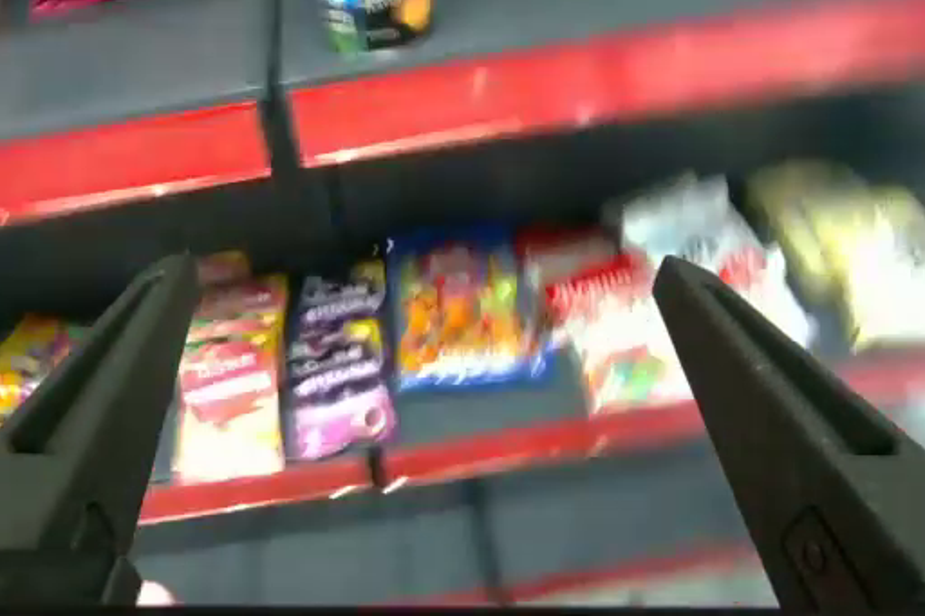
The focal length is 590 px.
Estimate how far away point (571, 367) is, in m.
0.64
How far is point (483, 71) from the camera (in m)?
0.30
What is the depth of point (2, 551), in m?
0.06
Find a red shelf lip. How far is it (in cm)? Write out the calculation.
Pixel: (862, 37)
Edge pixels: (625, 32), (640, 115)
Size in pixels = √((640 − 625)² + (115 − 32)²) = 84 px
True size ≈ 4.4 cm
Depth = focal length × true size ÷ size in pixels = 590 × 4.4 ÷ 84 = 30.9 cm
